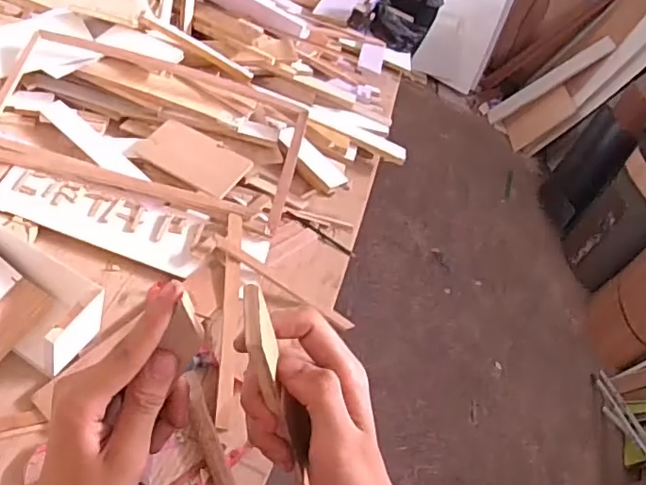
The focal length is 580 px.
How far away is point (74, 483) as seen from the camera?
271mm

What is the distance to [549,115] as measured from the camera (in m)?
3.061

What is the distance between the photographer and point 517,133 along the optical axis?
126.34 inches

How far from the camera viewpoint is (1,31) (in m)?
1.166

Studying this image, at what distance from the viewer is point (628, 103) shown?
2.634 m

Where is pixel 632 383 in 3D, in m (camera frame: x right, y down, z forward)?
(1.415, 0.512, 2.247)

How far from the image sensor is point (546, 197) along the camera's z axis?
9.578 ft

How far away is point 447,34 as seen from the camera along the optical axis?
3.404 metres

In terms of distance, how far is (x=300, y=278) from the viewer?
1.112 m

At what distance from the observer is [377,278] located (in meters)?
2.160
